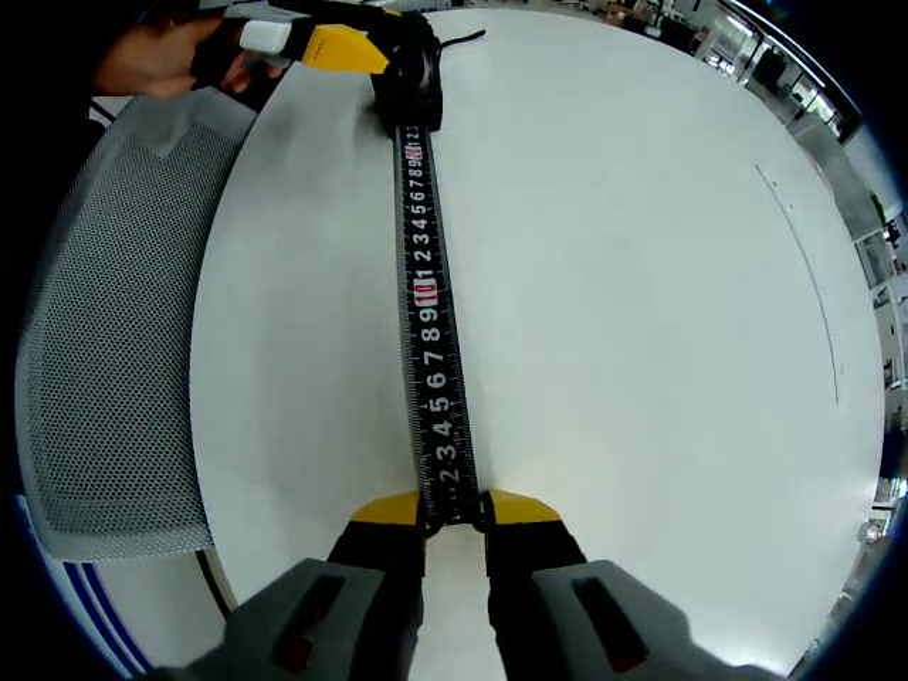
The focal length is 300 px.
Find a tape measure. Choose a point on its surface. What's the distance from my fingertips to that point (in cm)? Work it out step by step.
Where the fingertips would meet: pixel (467, 488), depth ~ 12.5 cm
Tape measure: pixel (433, 375), depth ~ 12.3 cm
Ahead = object depth - fingertip depth = 12.3 - 12.5 = -0.2 cm
Right of the fingertips ~ -1.4 cm
Down from the fingertips ~ -5.2 cm
Straight-line distance = sqrt(ahead**2 + right**2 + down**2) = sqrt((-0.2)**2 + (-1.4)**2 + (-5.2)**2) = 5.4 cm
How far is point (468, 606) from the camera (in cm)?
11.3
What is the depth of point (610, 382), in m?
0.133
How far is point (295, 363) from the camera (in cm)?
14.2
